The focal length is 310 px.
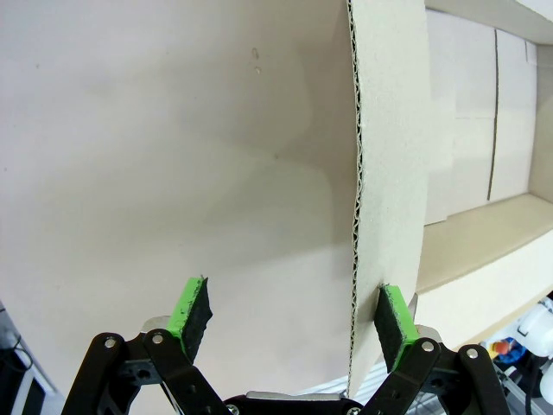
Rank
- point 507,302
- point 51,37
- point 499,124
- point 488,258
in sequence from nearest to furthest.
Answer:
point 51,37
point 488,258
point 507,302
point 499,124

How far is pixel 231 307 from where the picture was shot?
0.321 metres

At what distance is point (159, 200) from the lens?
0.860ft

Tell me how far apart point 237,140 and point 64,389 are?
0.399 metres

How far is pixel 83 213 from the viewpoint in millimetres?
246

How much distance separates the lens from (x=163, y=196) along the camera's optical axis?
262 millimetres

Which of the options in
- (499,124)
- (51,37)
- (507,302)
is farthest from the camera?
(499,124)

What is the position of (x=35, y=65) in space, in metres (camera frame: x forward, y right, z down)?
(0.188, -0.205, -0.125)

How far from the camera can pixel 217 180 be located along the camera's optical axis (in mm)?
270

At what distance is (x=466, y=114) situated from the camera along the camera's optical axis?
0.309 m

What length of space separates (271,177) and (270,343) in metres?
0.202

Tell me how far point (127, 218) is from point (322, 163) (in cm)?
18.7

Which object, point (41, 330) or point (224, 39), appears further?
point (41, 330)

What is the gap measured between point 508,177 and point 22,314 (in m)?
0.650

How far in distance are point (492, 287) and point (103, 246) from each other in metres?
0.380

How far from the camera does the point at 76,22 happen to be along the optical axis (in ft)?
0.614

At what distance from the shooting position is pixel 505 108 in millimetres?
323

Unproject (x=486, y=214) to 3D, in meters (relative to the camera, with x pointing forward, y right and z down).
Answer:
(0.333, 0.265, 0.004)

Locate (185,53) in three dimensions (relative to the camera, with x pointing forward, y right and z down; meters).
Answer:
(0.225, -0.074, -0.129)

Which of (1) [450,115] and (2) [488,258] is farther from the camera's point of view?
(1) [450,115]

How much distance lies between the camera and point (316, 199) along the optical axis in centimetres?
30.2

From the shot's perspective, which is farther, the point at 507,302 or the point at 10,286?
the point at 507,302

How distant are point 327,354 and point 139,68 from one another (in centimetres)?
39.6
